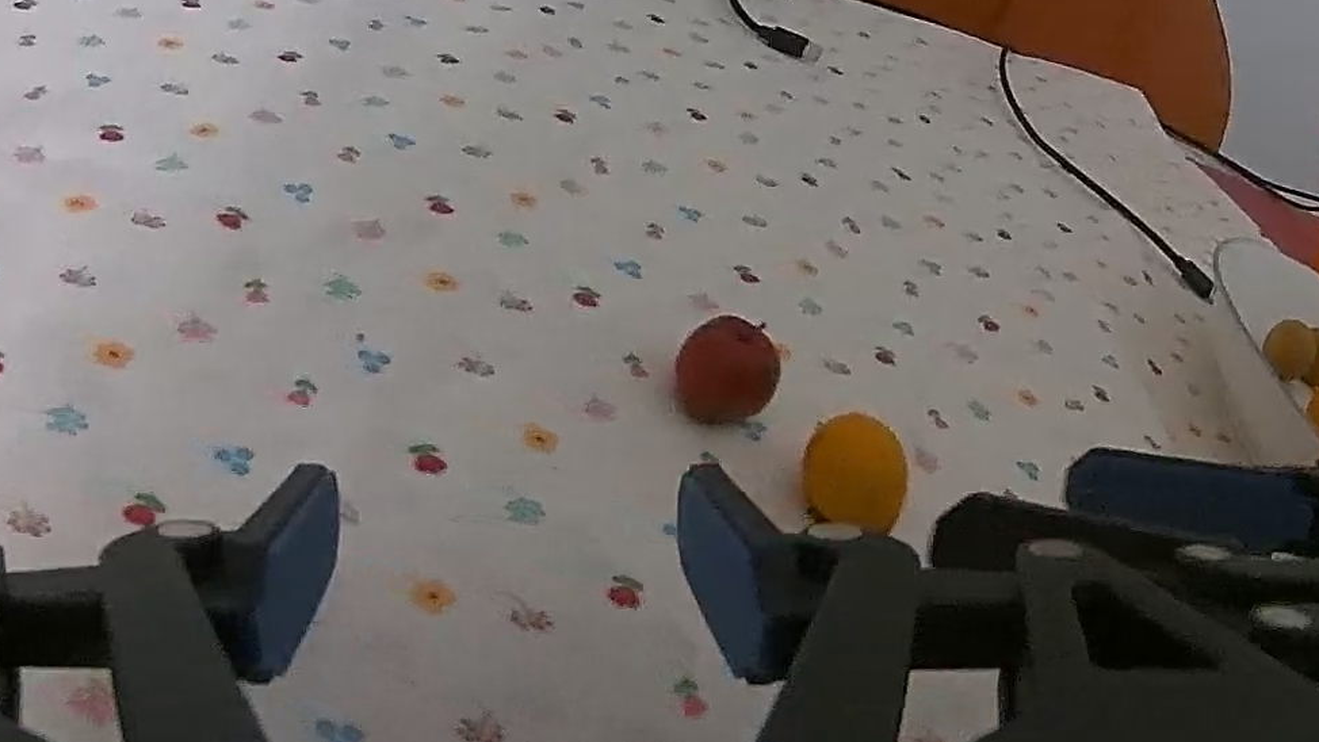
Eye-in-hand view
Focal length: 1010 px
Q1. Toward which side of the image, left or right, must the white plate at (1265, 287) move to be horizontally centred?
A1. Left.

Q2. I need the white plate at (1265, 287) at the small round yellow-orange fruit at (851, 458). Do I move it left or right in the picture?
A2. Left.

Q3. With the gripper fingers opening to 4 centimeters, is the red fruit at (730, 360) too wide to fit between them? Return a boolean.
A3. False

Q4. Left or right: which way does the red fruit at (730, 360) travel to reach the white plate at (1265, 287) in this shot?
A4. Right.

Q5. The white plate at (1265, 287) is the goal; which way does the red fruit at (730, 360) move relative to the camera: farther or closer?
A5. Farther.

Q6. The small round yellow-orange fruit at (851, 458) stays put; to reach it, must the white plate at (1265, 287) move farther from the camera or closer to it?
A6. Closer.

